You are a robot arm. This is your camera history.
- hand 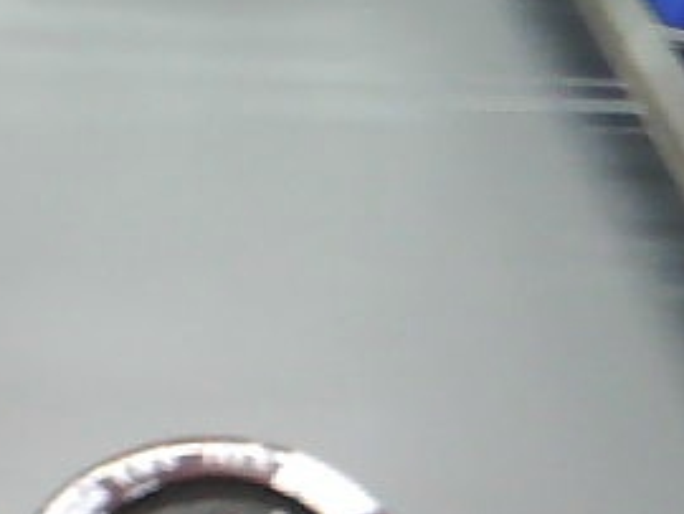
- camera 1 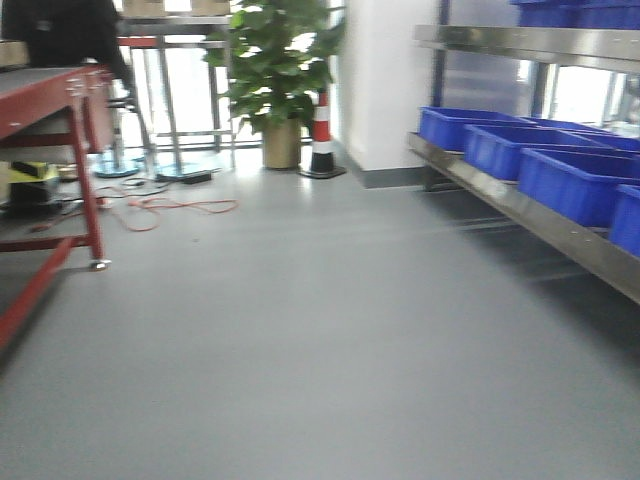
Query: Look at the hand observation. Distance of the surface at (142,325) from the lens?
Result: Approx. 168 centimetres.
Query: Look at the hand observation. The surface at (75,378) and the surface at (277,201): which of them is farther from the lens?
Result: The surface at (277,201).
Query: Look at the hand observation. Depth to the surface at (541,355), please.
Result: Approx. 175 centimetres.
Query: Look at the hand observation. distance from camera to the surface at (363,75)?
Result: Approx. 223 centimetres.
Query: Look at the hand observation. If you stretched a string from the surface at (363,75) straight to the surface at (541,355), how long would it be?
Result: Approx. 70 centimetres.
